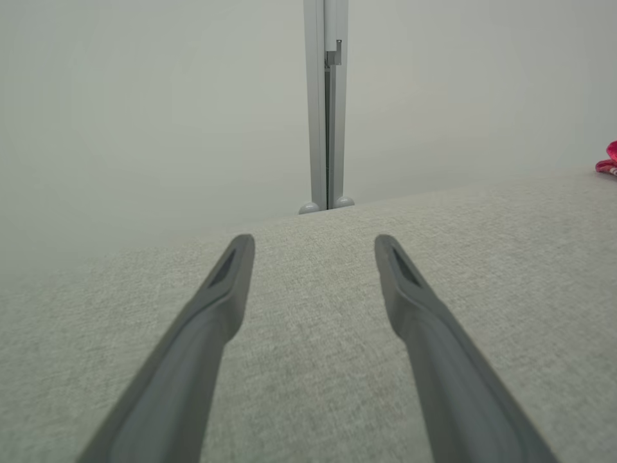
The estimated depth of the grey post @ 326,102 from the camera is 54.4cm.
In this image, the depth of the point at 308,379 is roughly 13.6cm.
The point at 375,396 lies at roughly 12.5cm from the camera.
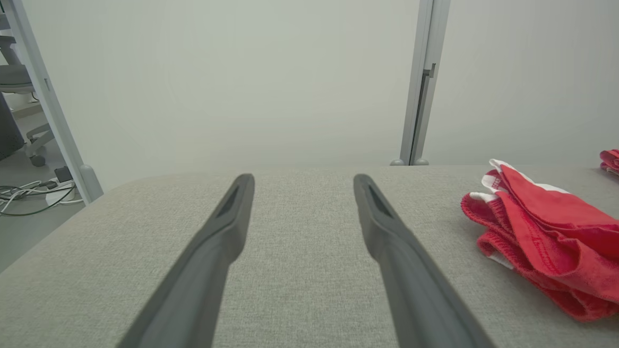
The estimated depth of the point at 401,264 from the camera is 6.8cm.
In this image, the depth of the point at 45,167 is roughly 144.4cm.
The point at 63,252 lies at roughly 30.9cm from the camera.
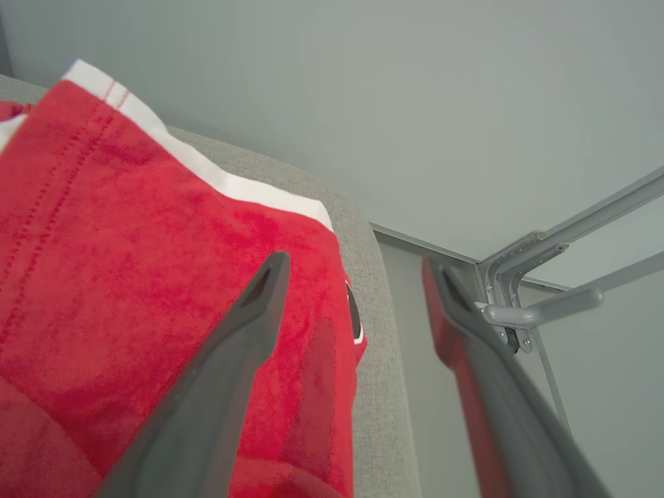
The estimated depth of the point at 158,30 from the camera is 42.7cm.
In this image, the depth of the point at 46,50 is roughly 44.4cm.
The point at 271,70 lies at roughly 47.6cm from the camera.
